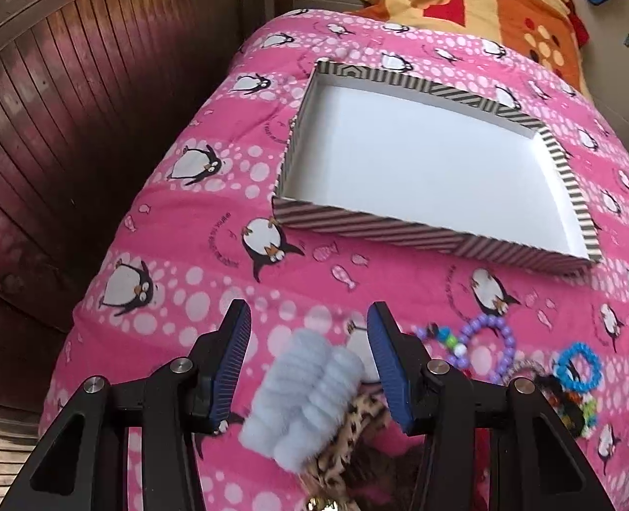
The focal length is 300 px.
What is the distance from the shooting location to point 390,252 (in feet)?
0.78

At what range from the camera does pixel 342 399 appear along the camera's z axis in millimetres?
147

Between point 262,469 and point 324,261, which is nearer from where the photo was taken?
point 262,469

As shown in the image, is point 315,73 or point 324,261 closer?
point 324,261

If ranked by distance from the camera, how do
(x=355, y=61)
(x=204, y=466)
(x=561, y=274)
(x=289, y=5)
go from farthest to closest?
(x=289, y=5), (x=355, y=61), (x=561, y=274), (x=204, y=466)

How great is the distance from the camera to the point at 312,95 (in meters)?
0.31

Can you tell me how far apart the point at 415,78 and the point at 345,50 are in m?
0.14

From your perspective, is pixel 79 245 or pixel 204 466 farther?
pixel 79 245

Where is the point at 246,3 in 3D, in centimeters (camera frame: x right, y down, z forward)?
(-14.9, -55.7, 49.2)

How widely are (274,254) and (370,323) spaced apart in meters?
0.13

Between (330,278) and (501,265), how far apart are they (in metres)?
0.16

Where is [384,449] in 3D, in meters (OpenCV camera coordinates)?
(0.046, 0.128, 0.167)

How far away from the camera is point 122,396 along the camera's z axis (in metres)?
0.07

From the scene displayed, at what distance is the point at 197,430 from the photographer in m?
0.07

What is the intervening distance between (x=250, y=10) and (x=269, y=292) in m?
0.67

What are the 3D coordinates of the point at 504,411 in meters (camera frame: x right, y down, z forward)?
(0.053, 0.044, 0.064)

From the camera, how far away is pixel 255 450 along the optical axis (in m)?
0.13

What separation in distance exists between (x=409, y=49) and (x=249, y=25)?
396 mm

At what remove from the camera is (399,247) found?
0.785 ft

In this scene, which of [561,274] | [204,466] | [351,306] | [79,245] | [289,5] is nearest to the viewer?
[204,466]

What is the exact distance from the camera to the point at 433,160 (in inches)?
11.36

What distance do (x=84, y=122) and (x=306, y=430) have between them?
0.38 m

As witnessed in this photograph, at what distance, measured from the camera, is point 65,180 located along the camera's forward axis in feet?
0.83
